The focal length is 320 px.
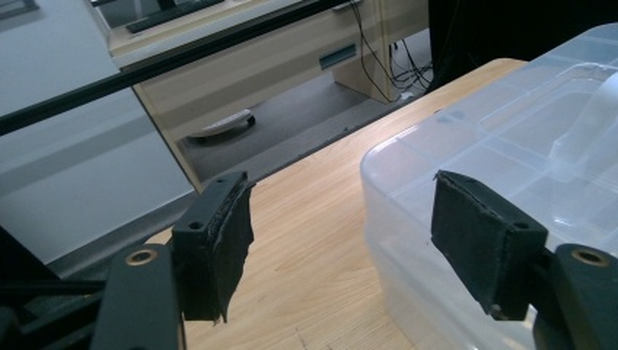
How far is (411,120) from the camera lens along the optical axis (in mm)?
571

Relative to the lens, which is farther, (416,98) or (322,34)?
(416,98)

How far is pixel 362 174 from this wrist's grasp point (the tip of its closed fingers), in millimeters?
103

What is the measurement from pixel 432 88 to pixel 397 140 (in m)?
1.42

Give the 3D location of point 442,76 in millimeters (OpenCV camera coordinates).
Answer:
(630, -457, 1478)

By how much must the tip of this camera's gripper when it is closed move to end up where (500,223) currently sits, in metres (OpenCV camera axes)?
(0.033, 0.005, -0.041)

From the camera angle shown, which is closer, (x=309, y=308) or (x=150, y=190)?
(x=309, y=308)

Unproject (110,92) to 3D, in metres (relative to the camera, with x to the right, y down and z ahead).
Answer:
(-0.560, -0.229, 0.885)

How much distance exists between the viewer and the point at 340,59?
154.8 cm

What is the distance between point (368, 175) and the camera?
207 mm

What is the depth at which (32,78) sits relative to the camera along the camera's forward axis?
3.315 feet

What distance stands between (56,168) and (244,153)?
82.0 centimetres

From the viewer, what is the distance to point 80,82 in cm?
107.3

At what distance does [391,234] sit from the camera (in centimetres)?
21.4

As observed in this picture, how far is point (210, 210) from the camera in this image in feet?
0.25

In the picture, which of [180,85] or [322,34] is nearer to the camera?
[180,85]

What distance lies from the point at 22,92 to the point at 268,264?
1137mm

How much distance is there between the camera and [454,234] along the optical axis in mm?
91

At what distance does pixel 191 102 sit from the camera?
4.326ft

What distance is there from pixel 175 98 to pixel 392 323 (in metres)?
1.25

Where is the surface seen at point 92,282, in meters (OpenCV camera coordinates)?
(-0.784, 0.394, 1.137)

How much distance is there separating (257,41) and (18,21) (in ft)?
2.52

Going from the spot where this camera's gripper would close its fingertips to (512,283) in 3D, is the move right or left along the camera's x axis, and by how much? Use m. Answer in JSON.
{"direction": "right", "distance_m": 0.036}

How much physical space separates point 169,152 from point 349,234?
3.773ft

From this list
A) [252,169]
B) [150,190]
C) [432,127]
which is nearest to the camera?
[432,127]

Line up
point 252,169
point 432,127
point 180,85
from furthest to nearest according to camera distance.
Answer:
1. point 252,169
2. point 180,85
3. point 432,127

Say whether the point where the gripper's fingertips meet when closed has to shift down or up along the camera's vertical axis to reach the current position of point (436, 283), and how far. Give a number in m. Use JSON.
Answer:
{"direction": "down", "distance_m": 0.061}
